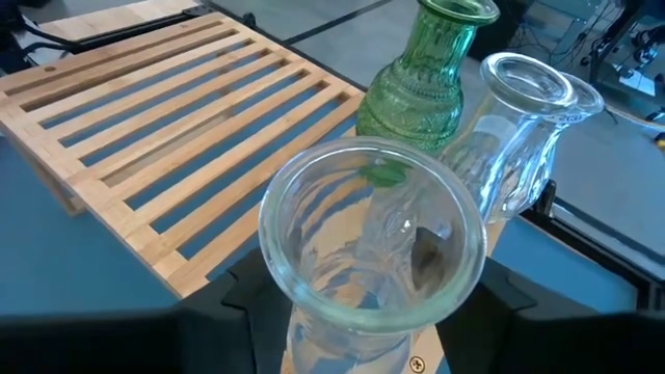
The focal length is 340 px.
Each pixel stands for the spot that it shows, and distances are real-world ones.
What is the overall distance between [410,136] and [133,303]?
1.046 feet

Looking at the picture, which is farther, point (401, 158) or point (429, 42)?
point (429, 42)

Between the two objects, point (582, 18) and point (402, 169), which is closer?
point (402, 169)

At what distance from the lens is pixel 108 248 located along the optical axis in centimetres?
37.4

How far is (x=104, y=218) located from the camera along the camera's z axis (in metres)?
0.214

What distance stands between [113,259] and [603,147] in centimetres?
262.6

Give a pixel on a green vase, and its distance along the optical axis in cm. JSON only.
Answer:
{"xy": [422, 77], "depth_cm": 21.3}

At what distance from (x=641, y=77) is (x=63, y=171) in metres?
3.487

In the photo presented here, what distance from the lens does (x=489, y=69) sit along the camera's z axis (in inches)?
4.87

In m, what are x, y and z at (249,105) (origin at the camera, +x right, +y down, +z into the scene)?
(-0.076, -0.075, 0.319)

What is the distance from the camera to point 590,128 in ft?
7.267

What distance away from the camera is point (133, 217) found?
218 mm

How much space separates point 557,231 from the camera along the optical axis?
1.599 ft

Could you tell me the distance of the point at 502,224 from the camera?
0.266 metres

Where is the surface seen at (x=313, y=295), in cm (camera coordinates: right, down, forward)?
(-0.4, 2.3, 7.1)

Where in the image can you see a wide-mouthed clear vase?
[370,239]

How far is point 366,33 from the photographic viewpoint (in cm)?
257.5

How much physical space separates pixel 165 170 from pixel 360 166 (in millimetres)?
197

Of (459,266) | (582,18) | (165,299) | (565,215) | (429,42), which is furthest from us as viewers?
(582,18)
